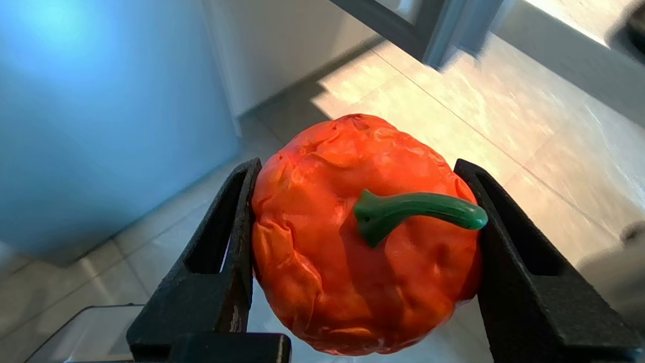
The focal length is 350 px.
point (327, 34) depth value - 118.1 centimetres
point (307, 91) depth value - 135.1 centimetres
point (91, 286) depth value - 97.1 centimetres
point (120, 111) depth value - 75.5 centimetres
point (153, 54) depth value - 71.7 centimetres
